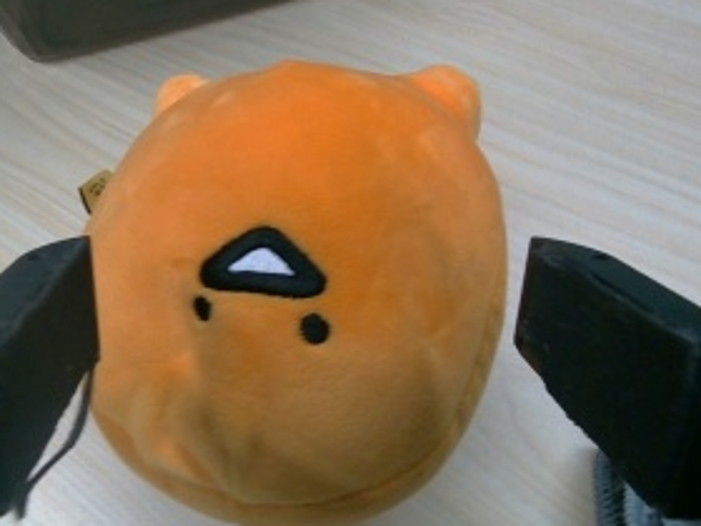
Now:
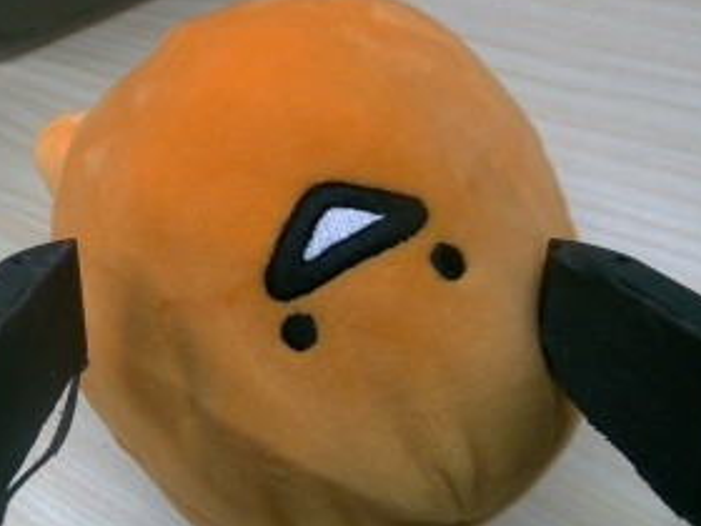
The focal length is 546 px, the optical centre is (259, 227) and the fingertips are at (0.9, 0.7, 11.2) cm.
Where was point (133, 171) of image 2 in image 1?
[145, 172]
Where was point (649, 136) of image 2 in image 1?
[588, 213]
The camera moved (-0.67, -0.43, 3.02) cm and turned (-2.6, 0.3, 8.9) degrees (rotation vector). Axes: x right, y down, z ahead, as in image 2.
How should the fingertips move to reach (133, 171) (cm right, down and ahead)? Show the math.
Match in image 1: (145, 172)
Lens distortion: small
With the camera's turn undone = (145, 172) rotated by (2.6, -0.3, -8.9) degrees = (132, 166)
Parallax in y = 166 - 171 = -5 px, too small to triangulate
Depth by eye ~ 9.8 cm
Right of the camera = (x - centre x) * depth / focal length = (133 - 259) * 9.8 / 546 = -2.3 cm
Down from the camera = (y - centre y) * depth / focal length = (171 - 227) * 9.8 / 546 = -1.0 cm
Offset = (right, down, depth) - fingertips = (-2.3, -1.0, 9.8) - (0.9, 0.7, 11.2) = (-3.2, -1.7, -1.4) cm
Between the fingers? no
